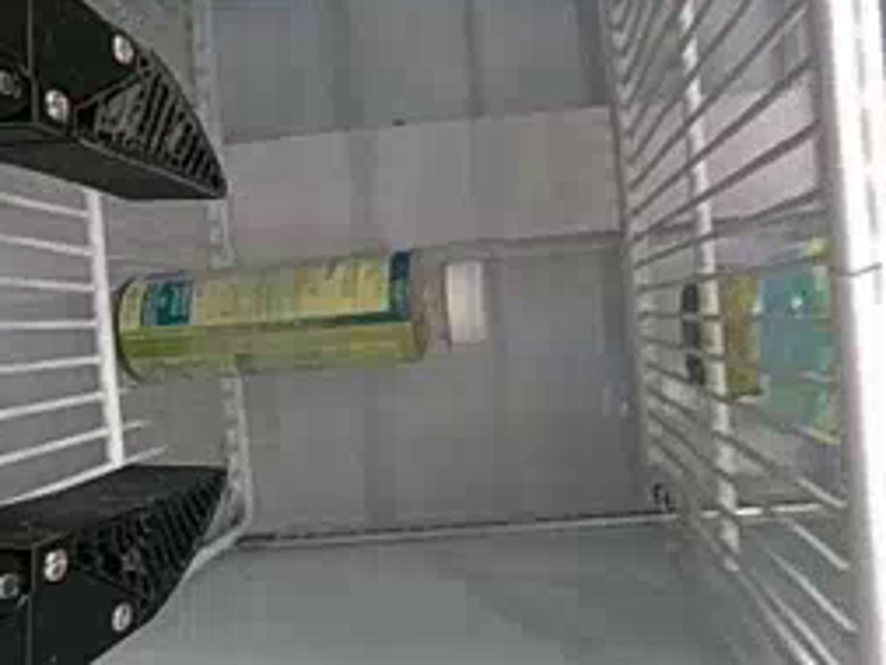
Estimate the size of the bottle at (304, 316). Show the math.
Physical size ≈ 17.6 cm
Opposite edges: (116, 333), (483, 300)
Size in pixels = √((483 - 116)² + (333 - 300)²) = 368 px
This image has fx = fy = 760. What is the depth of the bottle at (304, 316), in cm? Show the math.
Distance = focal length × physical size / size in pixels = 760 × 17.6 / 368 = 36.3 cm
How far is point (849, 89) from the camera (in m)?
0.175
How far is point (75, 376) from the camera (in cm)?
33.8
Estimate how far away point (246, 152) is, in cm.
52.5
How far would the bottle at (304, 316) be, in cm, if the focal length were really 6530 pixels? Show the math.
Distance = focal length × physical size / size in pixels = 6530 × 17.6 / 368 = 312.3 cm
